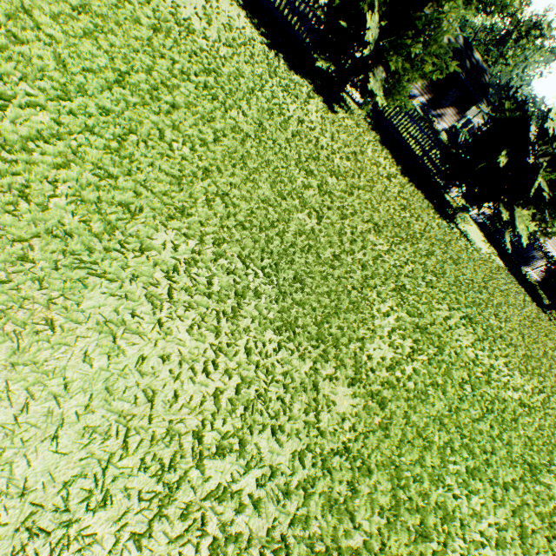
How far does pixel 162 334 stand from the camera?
248cm

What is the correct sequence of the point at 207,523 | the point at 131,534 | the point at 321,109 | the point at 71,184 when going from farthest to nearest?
the point at 321,109, the point at 71,184, the point at 207,523, the point at 131,534

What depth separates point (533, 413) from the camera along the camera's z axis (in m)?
6.72

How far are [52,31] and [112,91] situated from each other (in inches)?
34.8

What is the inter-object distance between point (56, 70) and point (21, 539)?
4185mm

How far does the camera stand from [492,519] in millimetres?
3990

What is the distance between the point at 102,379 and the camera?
2.05m

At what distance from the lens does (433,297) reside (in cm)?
656

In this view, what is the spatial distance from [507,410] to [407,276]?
11.6 feet

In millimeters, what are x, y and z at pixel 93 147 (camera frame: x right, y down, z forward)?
(-1951, -1382, 2938)

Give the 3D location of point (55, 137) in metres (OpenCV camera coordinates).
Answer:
(-2.20, -1.39, 2.75)

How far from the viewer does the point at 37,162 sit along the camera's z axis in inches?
98.2

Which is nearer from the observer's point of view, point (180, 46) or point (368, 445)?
point (368, 445)

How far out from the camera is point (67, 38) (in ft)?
11.3

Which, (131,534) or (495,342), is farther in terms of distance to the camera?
(495,342)

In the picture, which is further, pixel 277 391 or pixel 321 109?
pixel 321 109

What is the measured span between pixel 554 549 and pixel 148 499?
6.55 m

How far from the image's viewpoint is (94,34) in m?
3.81

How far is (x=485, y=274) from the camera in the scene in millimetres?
10891

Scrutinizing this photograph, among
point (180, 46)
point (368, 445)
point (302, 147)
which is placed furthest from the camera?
point (302, 147)

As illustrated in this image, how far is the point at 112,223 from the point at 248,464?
248 cm

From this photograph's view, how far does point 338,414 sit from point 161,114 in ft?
14.8

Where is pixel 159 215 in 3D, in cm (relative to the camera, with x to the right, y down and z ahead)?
(-129, -68, 303)
